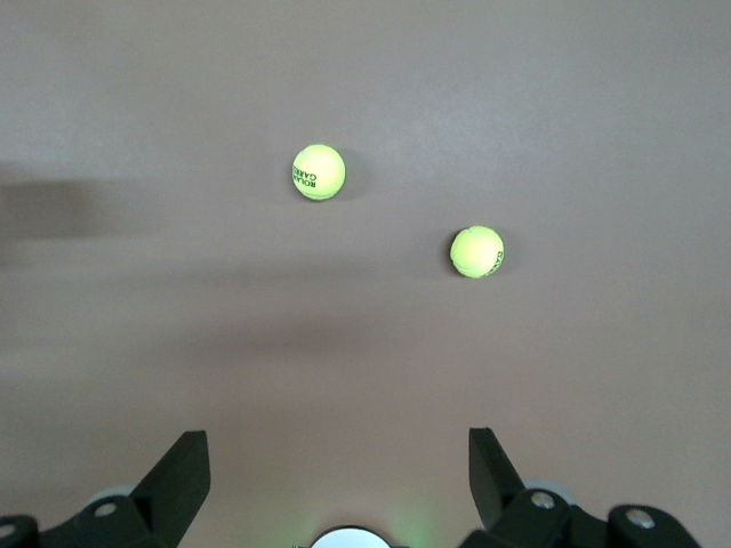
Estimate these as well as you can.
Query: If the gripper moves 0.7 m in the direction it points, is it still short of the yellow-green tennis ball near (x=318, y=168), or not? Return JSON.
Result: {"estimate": false}
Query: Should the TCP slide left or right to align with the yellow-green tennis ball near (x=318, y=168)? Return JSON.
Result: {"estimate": "left"}
